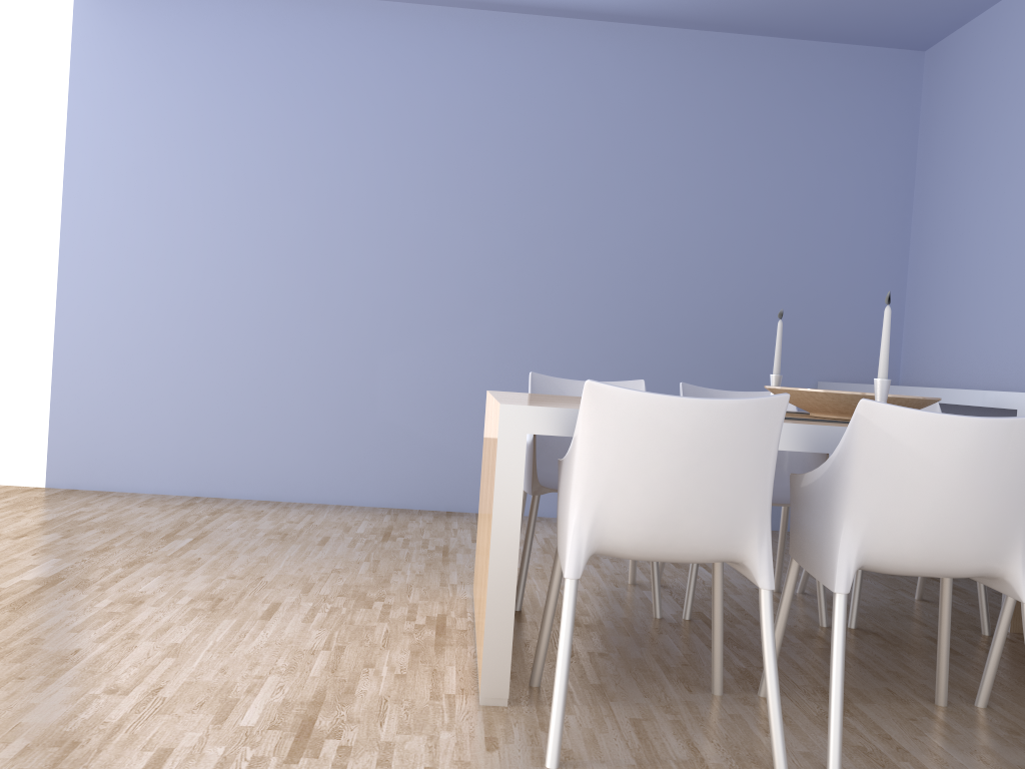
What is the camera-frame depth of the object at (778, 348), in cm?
301.8
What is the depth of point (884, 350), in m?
2.24
